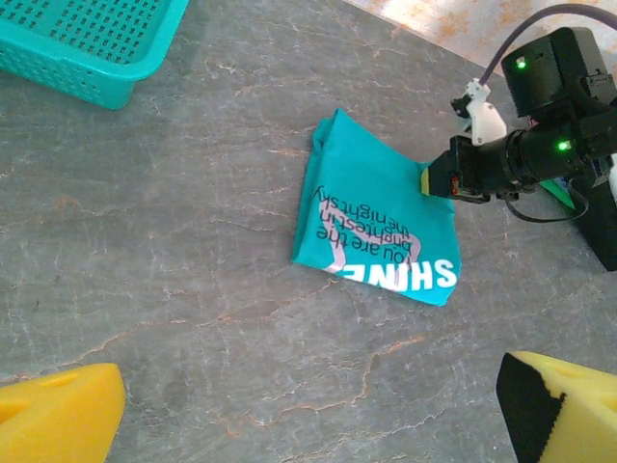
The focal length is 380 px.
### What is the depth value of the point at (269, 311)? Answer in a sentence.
From the look of it, the point at (269, 311) is 38.5 centimeters from the camera.

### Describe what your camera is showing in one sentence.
A folded teal garment with printed lettering lies on a grey, marble-like surface, with a black robot arm touching its edge, a teal perforated basket at the top left, and yellow gripper fingers at the bottom corners.

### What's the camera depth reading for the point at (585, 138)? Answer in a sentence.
Looking through the camera, the point at (585, 138) is about 30.8 centimeters away.

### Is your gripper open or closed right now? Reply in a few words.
It is open.

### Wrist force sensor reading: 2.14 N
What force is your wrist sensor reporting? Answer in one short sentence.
My wrist force sensor reads 2.14 N.

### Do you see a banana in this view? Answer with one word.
No

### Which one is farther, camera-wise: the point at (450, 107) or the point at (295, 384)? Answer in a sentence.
Between the point at (295, 384) and the point at (450, 107), the one that lies farther from the camera is the point at (450, 107).

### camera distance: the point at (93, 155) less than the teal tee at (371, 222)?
Yes.

